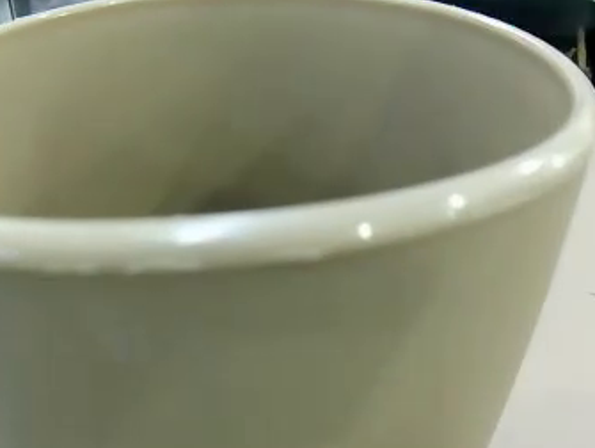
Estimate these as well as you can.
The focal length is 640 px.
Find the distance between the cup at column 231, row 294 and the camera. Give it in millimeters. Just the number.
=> 47
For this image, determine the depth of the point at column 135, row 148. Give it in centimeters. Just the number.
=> 11.9
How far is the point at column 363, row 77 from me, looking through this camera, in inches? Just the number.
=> 4.5
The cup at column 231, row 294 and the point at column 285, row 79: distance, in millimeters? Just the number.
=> 79
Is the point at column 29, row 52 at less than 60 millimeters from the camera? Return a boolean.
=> False
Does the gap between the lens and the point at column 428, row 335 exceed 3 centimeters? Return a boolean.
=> True
